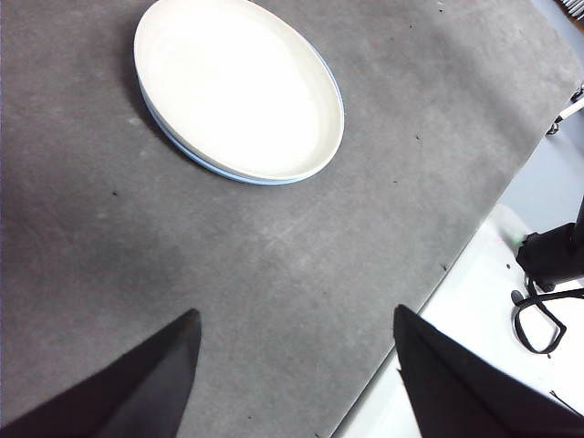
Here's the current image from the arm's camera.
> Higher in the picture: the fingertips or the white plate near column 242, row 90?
The white plate near column 242, row 90
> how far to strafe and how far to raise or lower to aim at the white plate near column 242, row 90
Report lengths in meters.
Left: 0.056 m; up: 0.047 m
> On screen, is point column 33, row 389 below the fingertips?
Yes
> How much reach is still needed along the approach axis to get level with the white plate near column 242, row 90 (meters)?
About 0.320 m
